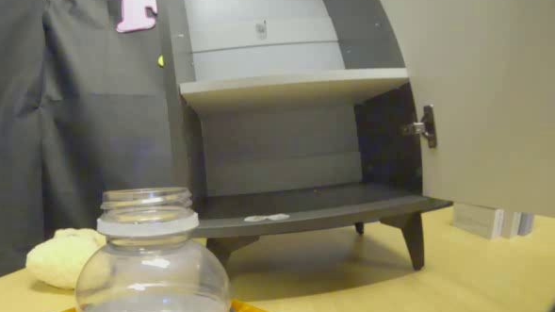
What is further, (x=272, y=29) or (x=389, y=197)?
(x=272, y=29)

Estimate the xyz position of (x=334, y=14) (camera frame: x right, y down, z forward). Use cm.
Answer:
(17.2, -37.3, 66.4)

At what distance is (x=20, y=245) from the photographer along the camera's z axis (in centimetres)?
73.4

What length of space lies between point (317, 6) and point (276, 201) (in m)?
0.574

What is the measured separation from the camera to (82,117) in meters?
0.911

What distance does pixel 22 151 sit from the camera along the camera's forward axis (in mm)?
810

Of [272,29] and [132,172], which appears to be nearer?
[272,29]

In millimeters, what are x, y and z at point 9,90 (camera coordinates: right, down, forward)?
(-967, -292, 767)

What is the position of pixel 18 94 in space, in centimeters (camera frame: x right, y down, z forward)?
(-93.9, -27.4, 79.2)

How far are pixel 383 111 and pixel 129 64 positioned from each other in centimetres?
90.9

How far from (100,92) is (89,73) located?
0.359 feet

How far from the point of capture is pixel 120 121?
0.940m

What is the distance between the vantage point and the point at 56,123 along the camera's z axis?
2.912 ft

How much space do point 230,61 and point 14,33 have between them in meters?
0.989

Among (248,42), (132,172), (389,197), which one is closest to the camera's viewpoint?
(389,197)

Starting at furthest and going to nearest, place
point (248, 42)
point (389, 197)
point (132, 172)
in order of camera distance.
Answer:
point (132, 172)
point (248, 42)
point (389, 197)

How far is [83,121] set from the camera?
91.1 cm

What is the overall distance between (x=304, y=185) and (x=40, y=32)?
49.07 inches

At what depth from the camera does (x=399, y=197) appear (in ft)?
1.482

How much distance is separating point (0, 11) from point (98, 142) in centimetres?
80.4

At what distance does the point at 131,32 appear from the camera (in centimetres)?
100.7

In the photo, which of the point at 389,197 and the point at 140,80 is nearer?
the point at 389,197

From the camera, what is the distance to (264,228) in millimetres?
378
